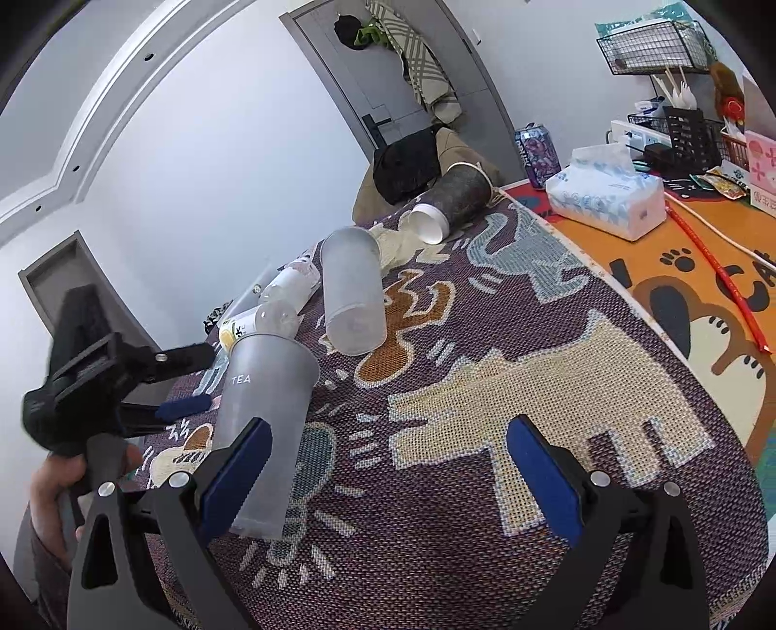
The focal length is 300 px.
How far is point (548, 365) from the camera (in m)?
0.17
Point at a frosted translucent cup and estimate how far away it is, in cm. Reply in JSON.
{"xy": [354, 305], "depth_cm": 26.1}
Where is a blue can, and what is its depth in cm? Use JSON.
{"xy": [534, 143], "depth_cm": 36.3}
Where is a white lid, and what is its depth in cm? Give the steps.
Position in the image: (427, 222)
Edge pixels: (412, 208), (444, 238)
Span in pixels = sqrt((444 - 412)^2 + (238 - 208)^2) = 44 px
Physical span: about 6.1 cm
Depth = focal length * physical span / span in pixels = 300 * 6.1 / 44 = 41.6 cm
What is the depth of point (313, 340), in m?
0.36
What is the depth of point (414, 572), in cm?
11.7
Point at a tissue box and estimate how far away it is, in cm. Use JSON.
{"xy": [599, 191], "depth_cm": 23.2}
